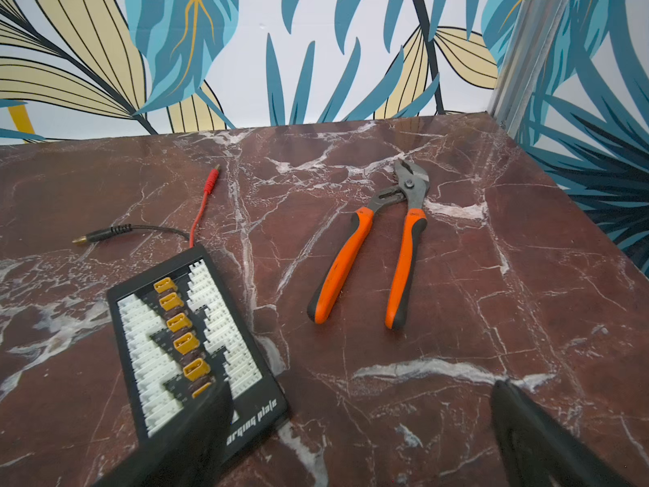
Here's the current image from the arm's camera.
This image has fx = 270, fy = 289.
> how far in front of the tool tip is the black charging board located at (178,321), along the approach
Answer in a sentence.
The fingertips would draw even with the black charging board located at (178,321) after a forward move of 7.3 centimetres.
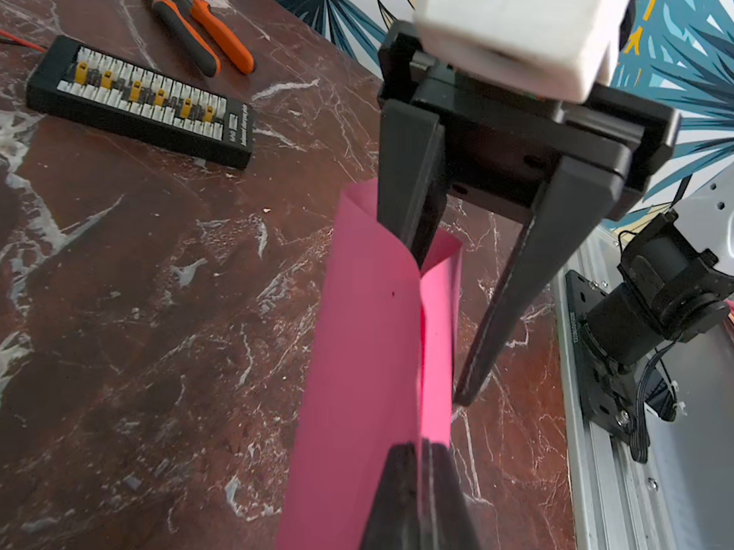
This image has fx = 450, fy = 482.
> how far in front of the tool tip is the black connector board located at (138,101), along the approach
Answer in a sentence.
The fingertips would draw even with the black connector board located at (138,101) after a forward move of 26.6 centimetres.
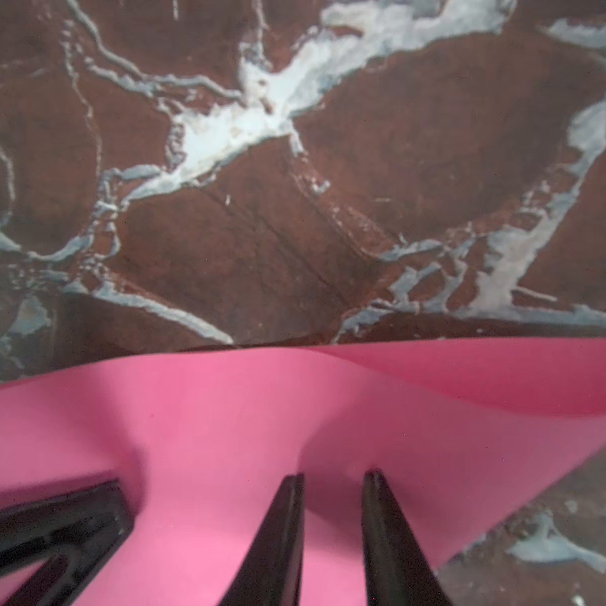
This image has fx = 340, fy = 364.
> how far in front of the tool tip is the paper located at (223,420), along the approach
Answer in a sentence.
The fingertips would draw even with the paper located at (223,420) after a forward move of 1.0 centimetres.
